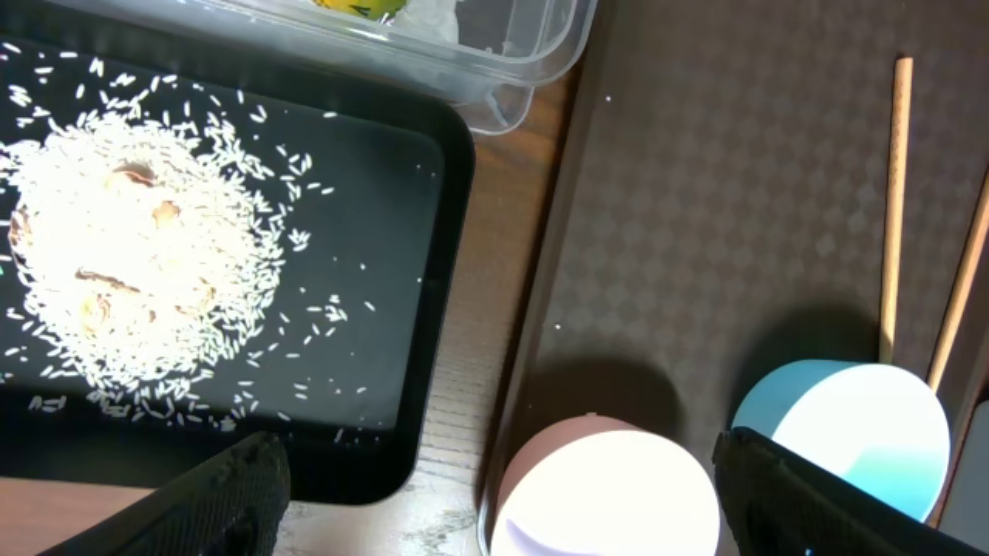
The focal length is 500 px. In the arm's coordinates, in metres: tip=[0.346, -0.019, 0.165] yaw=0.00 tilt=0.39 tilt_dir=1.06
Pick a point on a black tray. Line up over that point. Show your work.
Black tray: pixel (393, 149)
Spot straight below the gripper: (431, 306)
Gap right in the picture ≈ -0.019 m
Gap up in the picture ≈ 0.079 m
Picture right, in the arm's axes = (cos(yaw), sin(yaw)) = (cos(0.00), sin(0.00)) = (1.000, 0.000)
Picture up, in the arm's axes = (-sin(yaw), cos(yaw)) = (0.000, 1.000)
Move = gap right × picture right + gap up × picture up = -0.019 × (1.000, 0.000) + 0.079 × (0.000, 1.000) = (-0.019, 0.079) m
Target = tip + move = (0.346, -0.019) + (-0.019, 0.079) = (0.327, 0.060) m
Length of the move = √((-0.019)² + 0.079²) = 0.081 m
Already lined up (within 0.02 m)? 0.081 ≥ 0.02, so no
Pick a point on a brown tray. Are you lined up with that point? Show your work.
Brown tray: pixel (708, 269)
Spot straight below the gripper: (431, 306)
Gap right in the picture ≈ 0.158 m
Gap up in the picture ≈ 0.017 m
Picture right, in the arm's axes = (cos(yaw), sin(yaw)) = (cos(0.00), sin(0.00)) = (1.000, 0.000)
Picture up, in the arm's axes = (-sin(yaw), cos(yaw)) = (0.000, 1.000)
Move = gap right × picture right + gap up × picture up = 0.158 × (1.000, 0.000) + 0.017 × (0.000, 1.000) = (0.158, 0.017) m
Target = tip + move = (0.346, -0.019) + (0.158, 0.017) = (0.504, -0.002) m
Length of the move = √(0.158² + 0.017²) = 0.159 m
Lined up (within 0.02 m)? 0.159 ≥ 0.02, so no
